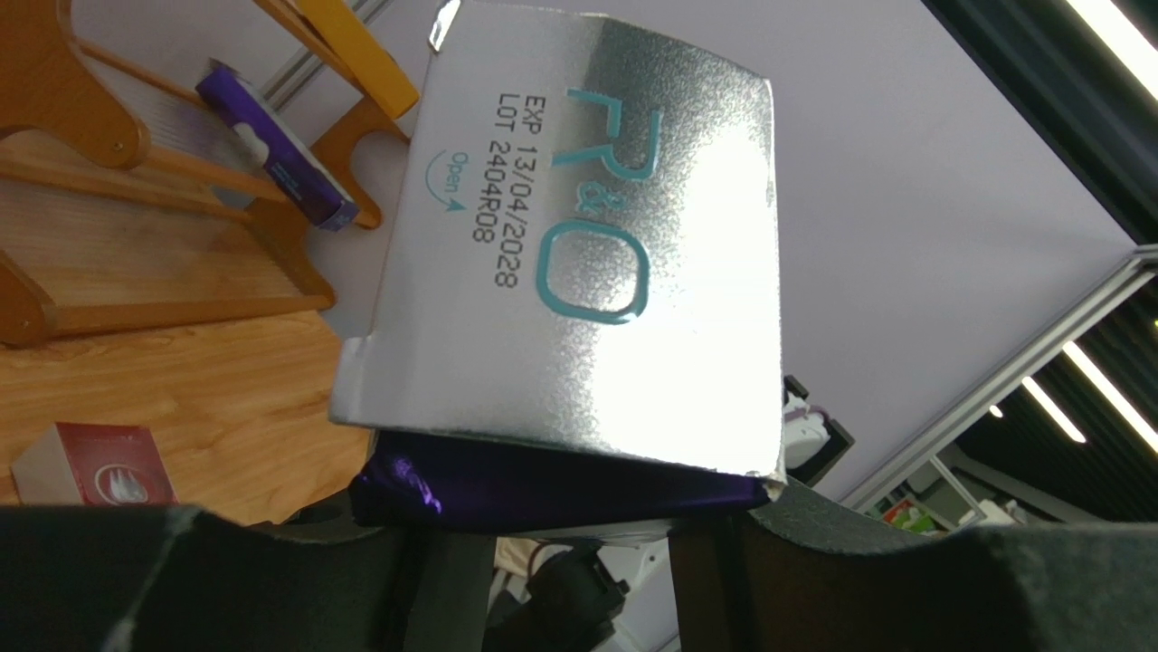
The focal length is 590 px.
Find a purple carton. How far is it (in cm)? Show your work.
Location: (299, 175)
Edge pixels: (208, 73), (344, 225)
Size in the image = sqrt((344 - 208)**2 + (225 - 73)**2) = 204 px
Real size ~ 20.7 cm
Depth = focal length * real size / size in the image = 590 * 20.7 / 204 = 59.9 cm
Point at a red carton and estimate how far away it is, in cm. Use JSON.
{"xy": [90, 465], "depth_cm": 34.4}
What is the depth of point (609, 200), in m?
0.099
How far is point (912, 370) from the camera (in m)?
0.842
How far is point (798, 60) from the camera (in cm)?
82.8
